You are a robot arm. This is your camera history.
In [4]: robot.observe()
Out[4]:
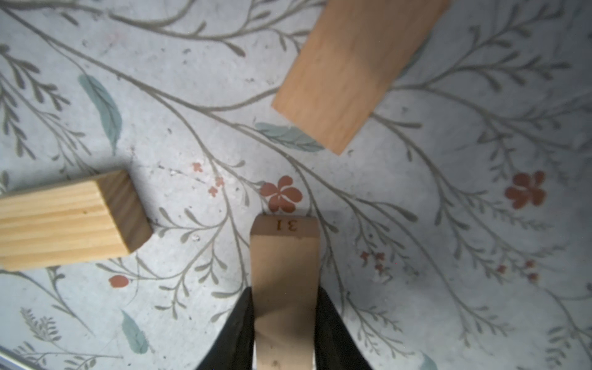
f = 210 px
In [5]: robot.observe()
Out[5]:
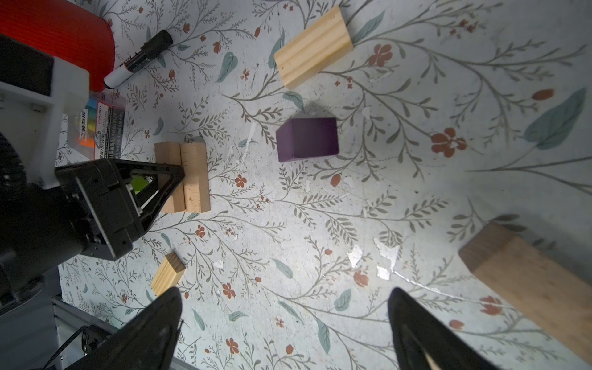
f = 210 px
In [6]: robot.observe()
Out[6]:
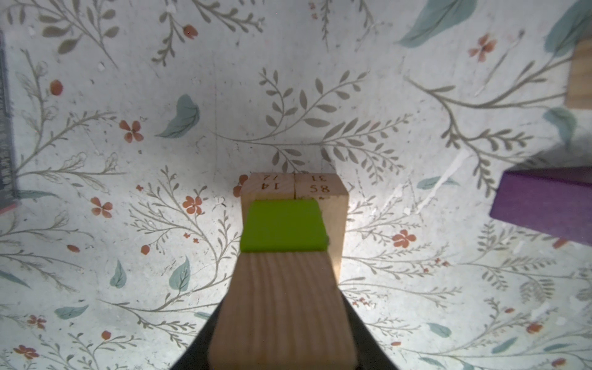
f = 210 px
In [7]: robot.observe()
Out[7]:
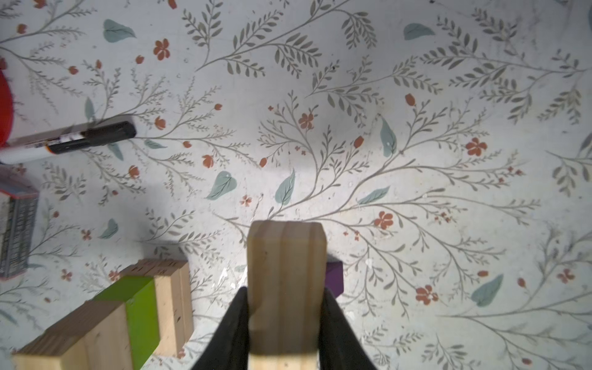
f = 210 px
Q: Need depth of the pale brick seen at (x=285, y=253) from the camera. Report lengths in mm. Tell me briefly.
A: 75 millimeters.
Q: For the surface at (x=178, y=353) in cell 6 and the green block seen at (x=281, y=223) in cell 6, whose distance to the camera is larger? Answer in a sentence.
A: The surface at (x=178, y=353) in cell 6 is further away.
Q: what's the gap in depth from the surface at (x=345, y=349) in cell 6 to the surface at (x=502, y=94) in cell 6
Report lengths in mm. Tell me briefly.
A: 58 millimeters.
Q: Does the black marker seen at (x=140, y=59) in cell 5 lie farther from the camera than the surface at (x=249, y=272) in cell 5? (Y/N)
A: Y
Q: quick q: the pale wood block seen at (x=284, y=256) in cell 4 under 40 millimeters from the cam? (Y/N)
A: N
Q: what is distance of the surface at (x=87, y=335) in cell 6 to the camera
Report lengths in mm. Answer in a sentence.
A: That's 176 millimeters.
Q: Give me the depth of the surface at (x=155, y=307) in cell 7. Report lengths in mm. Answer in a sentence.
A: The camera is 184 millimeters from the surface at (x=155, y=307) in cell 7.
